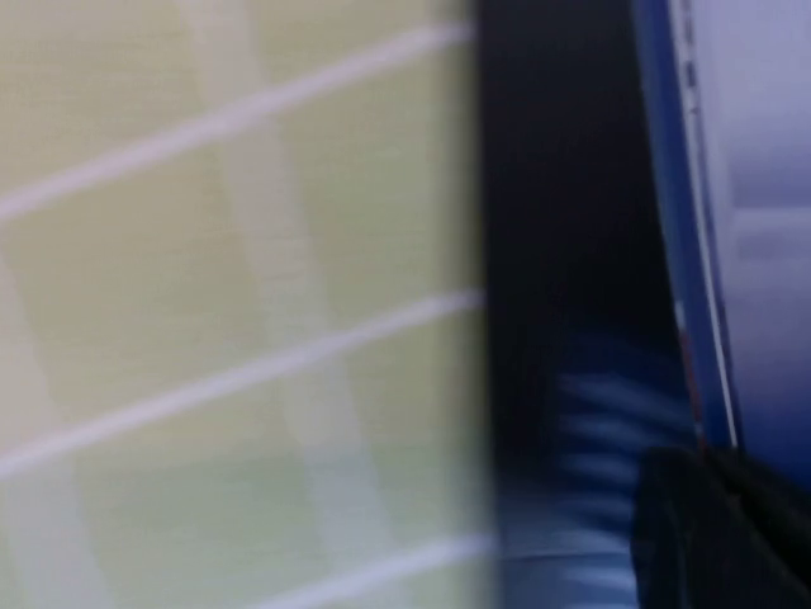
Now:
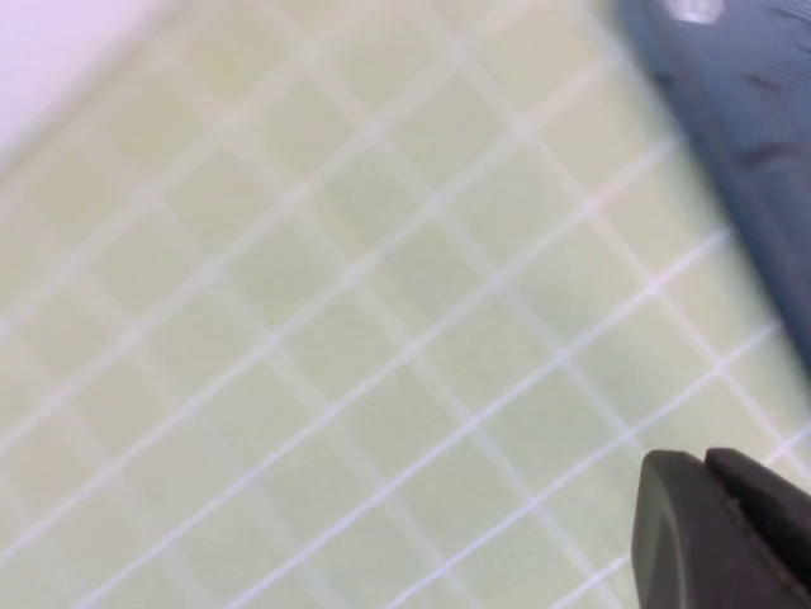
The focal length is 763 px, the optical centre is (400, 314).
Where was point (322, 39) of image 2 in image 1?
out of view
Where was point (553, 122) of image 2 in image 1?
out of view
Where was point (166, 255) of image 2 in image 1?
out of view
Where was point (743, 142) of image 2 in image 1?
out of view
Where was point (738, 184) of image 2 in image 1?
out of view
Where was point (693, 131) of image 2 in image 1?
out of view
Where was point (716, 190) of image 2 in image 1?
out of view
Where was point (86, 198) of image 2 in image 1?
out of view
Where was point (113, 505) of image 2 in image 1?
out of view
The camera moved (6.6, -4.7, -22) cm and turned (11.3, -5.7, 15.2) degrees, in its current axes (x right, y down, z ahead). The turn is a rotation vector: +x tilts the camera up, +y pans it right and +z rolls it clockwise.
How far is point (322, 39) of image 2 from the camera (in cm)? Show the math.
In image 1: out of view, so can't triangulate
Estimated depth ≈ 36.9 cm
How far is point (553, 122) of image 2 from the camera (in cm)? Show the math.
In image 1: out of view, so can't triangulate
Estimated depth ≈ 35.6 cm
